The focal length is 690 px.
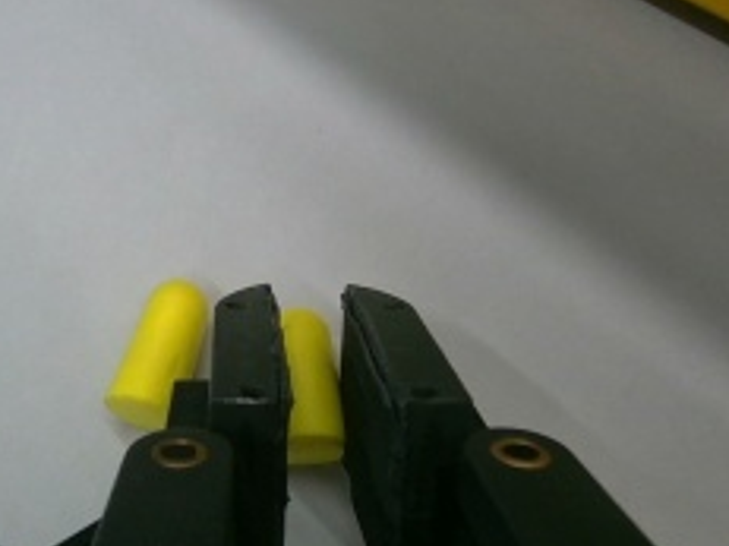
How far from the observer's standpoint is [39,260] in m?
0.12

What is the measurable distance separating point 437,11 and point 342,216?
61 mm

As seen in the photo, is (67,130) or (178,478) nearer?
(178,478)

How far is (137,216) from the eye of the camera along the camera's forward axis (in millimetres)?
127

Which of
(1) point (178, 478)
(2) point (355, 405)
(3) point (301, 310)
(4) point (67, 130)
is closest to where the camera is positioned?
(1) point (178, 478)

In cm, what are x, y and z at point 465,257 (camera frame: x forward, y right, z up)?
(12.9, 1.7, 0.3)

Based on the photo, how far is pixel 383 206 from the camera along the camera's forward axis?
133 mm

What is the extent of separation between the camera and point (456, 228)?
132 mm

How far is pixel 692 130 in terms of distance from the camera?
0.15m

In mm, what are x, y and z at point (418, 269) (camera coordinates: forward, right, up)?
(127, 9, 0)

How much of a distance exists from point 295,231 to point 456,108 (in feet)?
0.15

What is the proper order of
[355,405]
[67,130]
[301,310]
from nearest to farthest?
[355,405], [301,310], [67,130]

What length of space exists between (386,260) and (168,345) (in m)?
0.05

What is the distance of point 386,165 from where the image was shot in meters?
0.14

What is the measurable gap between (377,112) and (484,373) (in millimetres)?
60

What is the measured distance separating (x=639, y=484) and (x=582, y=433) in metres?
0.01

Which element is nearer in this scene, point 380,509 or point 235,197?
point 380,509

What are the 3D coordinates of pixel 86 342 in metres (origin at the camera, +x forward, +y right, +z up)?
(0.113, -0.048, -0.012)

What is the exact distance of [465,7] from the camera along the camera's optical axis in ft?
0.54

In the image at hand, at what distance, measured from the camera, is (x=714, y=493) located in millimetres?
111

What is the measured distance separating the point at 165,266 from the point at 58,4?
80mm

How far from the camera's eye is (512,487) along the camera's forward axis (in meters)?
0.06
